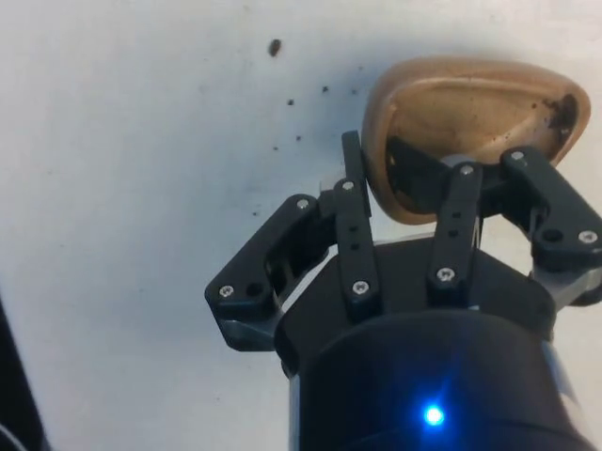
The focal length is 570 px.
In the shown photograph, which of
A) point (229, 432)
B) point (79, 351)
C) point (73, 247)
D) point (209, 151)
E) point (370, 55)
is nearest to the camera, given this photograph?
point (370, 55)

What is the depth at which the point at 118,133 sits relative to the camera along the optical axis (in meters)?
0.31

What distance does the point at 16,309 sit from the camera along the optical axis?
0.41m

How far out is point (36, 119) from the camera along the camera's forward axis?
31.4 cm

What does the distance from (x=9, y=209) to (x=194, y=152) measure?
0.13 meters

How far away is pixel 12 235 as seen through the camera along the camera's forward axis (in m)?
0.37

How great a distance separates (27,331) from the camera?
0.42m

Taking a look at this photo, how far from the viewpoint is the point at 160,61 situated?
287 mm

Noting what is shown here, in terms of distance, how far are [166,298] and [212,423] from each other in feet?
0.46

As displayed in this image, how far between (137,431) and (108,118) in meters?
0.29

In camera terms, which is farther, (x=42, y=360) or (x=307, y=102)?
(x=42, y=360)

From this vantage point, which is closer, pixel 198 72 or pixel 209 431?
pixel 198 72

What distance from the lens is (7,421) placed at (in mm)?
500

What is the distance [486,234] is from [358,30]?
138mm

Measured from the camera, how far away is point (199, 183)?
0.33m

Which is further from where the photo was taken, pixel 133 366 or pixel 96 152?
pixel 133 366

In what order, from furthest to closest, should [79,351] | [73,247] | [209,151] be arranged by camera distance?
[79,351], [73,247], [209,151]

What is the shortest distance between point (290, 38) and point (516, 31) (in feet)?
0.34

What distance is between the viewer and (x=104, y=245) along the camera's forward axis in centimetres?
36.5

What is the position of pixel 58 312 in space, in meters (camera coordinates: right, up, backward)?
(-0.173, -0.054, -0.407)

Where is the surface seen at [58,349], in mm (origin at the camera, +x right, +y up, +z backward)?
(-183, -85, -432)

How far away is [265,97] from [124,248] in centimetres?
14.3

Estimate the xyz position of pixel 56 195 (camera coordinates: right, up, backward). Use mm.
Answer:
(-147, 24, -345)
